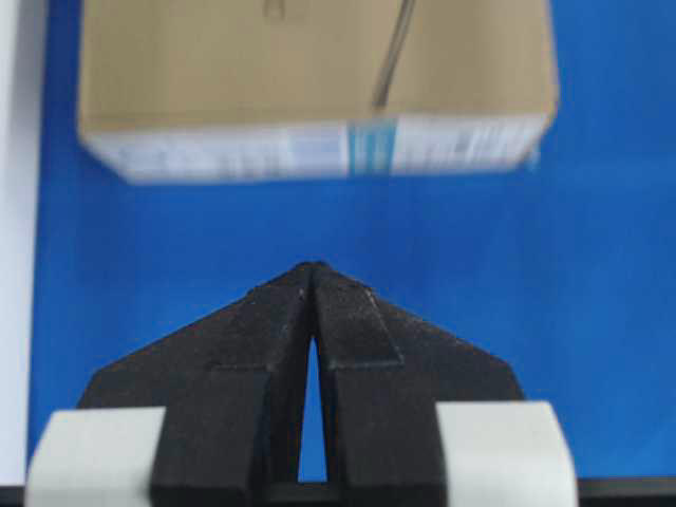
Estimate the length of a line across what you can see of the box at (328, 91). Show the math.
Real size ≈ 20.4 cm
Endpoints: (78, 91), (557, 91)
Size in the image = 557 - 78 = 479 px
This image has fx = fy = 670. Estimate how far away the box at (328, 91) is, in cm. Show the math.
Depth = focal length * real size / size in the image = 670 * 20.4 / 479 = 28.5 cm
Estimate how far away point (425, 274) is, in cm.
33.2
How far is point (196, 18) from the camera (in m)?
0.292
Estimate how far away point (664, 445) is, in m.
0.315
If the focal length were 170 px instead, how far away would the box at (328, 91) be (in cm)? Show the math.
Depth = focal length * real size / size in the image = 170 * 20.4 / 479 = 7.2 cm
